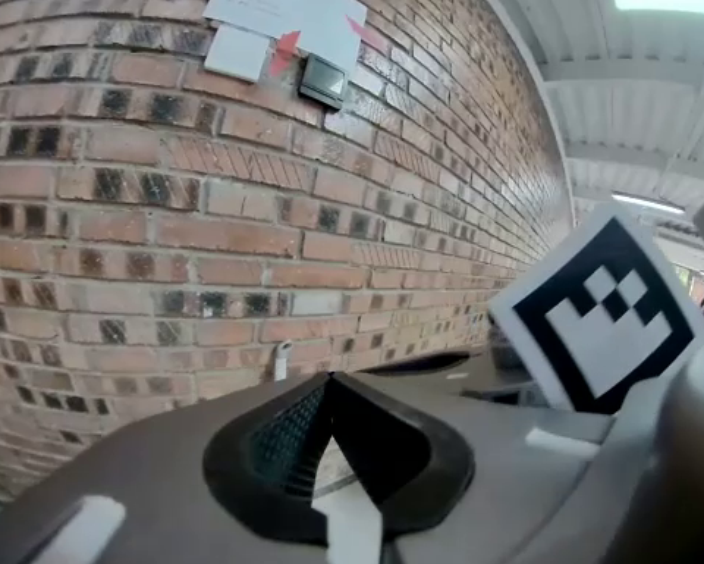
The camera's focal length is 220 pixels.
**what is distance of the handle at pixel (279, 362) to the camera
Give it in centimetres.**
Looks like 42.9 centimetres.

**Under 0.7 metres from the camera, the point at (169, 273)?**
yes

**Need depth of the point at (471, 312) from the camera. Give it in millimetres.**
It's roughly 983 millimetres from the lens.

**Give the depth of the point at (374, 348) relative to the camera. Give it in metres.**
About 0.629 metres from the camera.

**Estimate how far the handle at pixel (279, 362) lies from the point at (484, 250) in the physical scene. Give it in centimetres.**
Estimated: 90.0 centimetres.

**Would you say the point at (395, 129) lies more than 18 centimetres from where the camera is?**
yes

